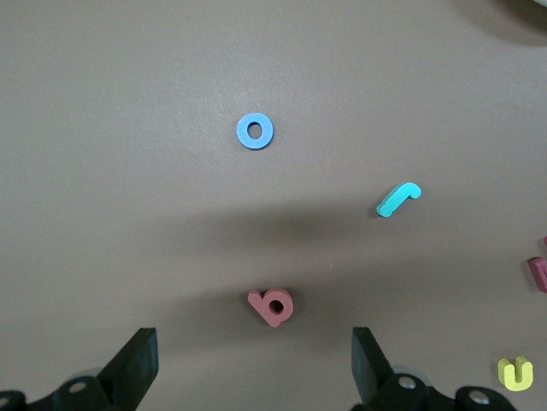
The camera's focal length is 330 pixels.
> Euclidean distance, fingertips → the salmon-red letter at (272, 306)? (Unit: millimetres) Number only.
86
